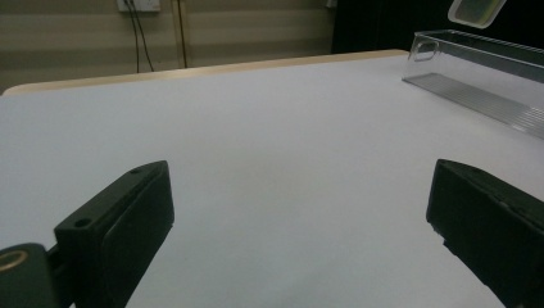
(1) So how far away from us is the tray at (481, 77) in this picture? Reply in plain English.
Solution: Roughly 34.7 centimeters from the viewpoint.
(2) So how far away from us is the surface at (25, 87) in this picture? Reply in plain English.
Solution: Roughly 38.5 centimeters from the viewpoint.
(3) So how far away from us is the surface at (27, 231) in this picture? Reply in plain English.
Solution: Roughly 17.0 centimeters from the viewpoint.
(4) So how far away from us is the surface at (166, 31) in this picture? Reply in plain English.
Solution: Roughly 130.7 centimeters from the viewpoint.
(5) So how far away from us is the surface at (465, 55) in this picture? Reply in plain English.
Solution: Roughly 35.6 centimeters from the viewpoint.
